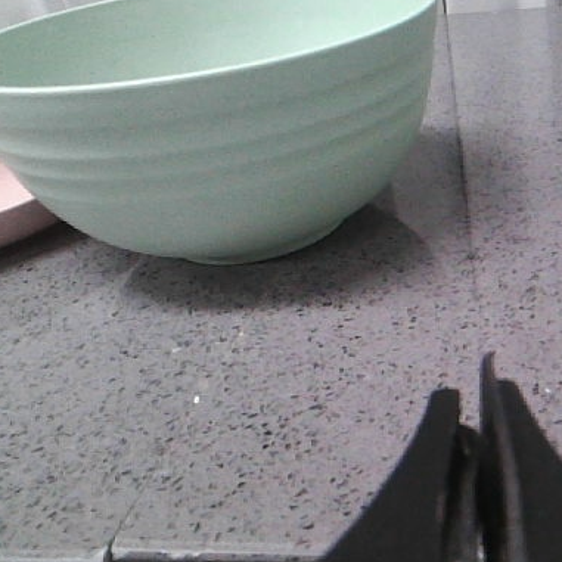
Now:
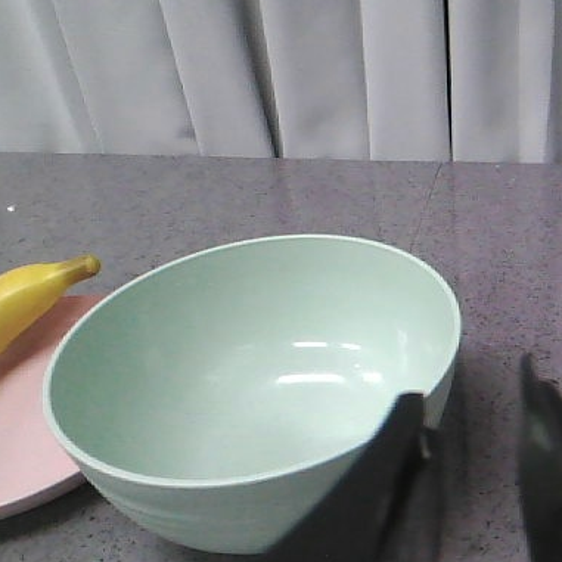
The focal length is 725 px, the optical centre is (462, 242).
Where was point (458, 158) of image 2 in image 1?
[452, 10]
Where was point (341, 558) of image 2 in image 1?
on the gripper
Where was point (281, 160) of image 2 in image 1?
hidden
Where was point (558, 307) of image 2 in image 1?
out of view
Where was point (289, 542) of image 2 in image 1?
on the gripper
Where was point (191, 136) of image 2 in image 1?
hidden
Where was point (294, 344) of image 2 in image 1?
hidden
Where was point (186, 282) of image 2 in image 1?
[132, 22]
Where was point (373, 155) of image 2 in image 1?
hidden
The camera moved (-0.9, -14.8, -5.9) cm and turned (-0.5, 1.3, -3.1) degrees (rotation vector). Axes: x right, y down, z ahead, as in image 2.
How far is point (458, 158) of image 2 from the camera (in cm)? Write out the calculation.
Same point in image 1: (452, 10)
Lens distortion: small
With the camera's turn undone = (452, 10) rotated by (0.5, -1.3, 3.1) degrees = (448, 2)
Disparity in y = 2 - 158 = -156 px
Pixels from centre = 2 - 242 = -240 px
Depth = (focal length * move down - pixels from centre * move ahead) / disparity = (725 * (-14.8) - (-240) * (-5.9)) / (-156) = (-10730 - 1416) / (-156) = -12146 / (-156) = 77.9 cm
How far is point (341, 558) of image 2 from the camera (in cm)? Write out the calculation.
Same point in image 1: it moves with the camera, so can't triangulate
Estimated depth: about 7.0 cm
